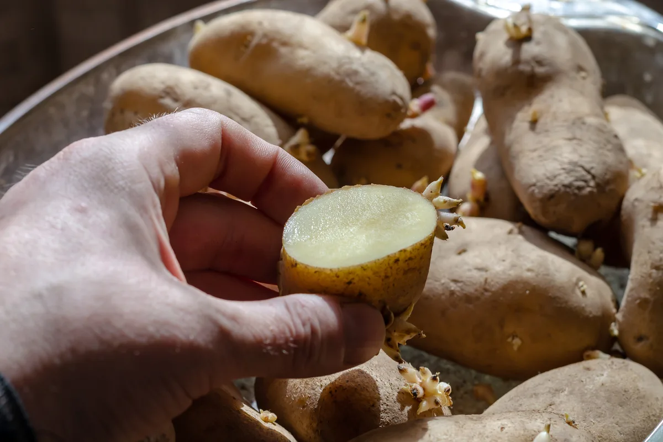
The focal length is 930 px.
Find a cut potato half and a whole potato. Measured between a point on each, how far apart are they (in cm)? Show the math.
Cut potato half: at (365, 250), depth ≈ 27.2 cm
Whole potato: at (551, 121), depth ≈ 40.3 cm
Gap in the image plane ≈ 9.9 cm
Depth gap = 40.3 − 27.2 = 13.1 cm
Straight-line distance = √(gap in the image plane² + depth gap²) = √(9.9² + 13.1²) = 16.4 cm
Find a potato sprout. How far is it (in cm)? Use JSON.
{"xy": [425, 388], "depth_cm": 30.5}
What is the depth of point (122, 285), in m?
0.234
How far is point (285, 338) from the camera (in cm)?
24.6
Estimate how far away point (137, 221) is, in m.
0.251
